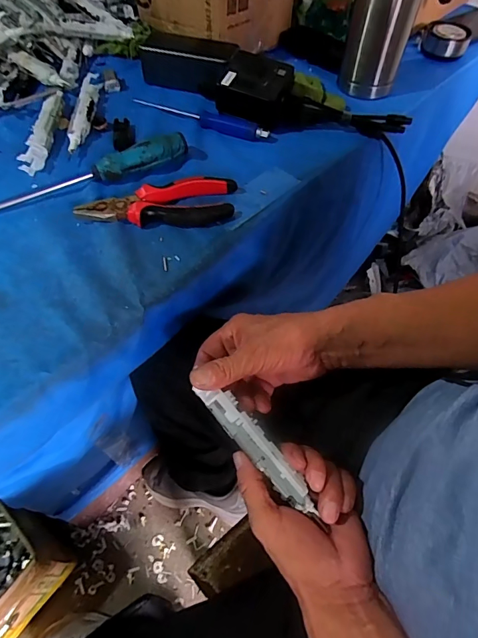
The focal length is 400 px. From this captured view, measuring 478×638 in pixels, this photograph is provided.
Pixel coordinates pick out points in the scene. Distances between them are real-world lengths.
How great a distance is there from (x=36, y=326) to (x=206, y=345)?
14.8cm

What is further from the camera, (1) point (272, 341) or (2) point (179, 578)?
(2) point (179, 578)

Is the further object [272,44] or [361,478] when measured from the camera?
[272,44]

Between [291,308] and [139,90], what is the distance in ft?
1.34

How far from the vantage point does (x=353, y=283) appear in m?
1.07

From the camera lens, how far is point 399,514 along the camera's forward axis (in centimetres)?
28.9

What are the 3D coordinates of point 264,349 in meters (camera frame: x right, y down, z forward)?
(0.021, 0.025, 0.328)

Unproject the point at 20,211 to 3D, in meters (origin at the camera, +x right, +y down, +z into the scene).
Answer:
(-0.229, -0.113, 0.415)

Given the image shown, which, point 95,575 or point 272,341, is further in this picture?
point 95,575

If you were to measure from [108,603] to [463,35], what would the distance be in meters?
1.14

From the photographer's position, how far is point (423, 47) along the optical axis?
61.2 cm

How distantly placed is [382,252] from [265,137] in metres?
0.63

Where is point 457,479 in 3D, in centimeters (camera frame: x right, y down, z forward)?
(14.3, 10.5, 25.9)

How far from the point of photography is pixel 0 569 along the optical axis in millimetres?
742

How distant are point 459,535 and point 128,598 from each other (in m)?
0.73

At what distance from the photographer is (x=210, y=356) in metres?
0.37

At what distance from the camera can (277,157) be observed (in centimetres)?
47.3

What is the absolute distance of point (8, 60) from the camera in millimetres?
541

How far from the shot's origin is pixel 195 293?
399mm

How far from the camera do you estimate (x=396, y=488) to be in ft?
0.96

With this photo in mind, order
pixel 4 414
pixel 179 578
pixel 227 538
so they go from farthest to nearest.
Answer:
pixel 179 578, pixel 227 538, pixel 4 414

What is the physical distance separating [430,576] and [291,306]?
476mm

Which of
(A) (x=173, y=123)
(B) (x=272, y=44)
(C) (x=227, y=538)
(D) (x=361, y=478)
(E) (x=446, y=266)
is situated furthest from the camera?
(E) (x=446, y=266)
